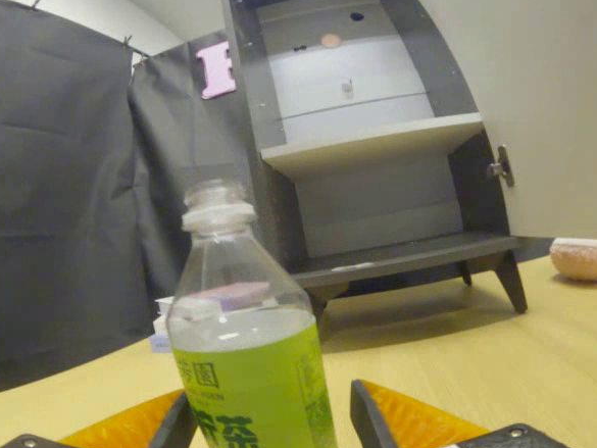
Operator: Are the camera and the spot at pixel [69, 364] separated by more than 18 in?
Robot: yes
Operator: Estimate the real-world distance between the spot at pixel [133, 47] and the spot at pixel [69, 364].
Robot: 66.0 in or so.
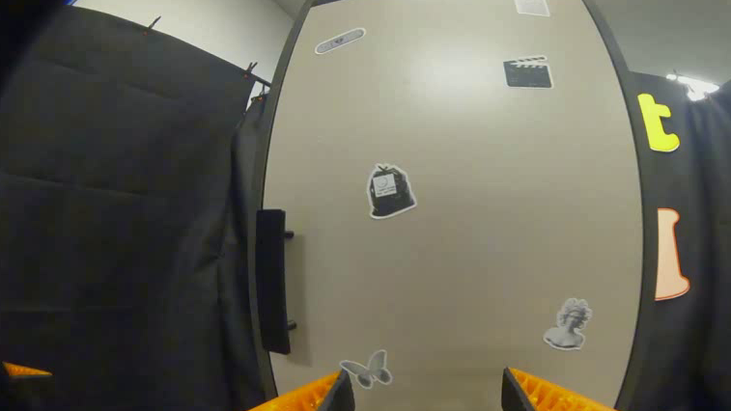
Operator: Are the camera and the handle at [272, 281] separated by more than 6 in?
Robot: yes
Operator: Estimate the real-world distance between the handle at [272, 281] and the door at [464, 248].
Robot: 6.7 in or so.
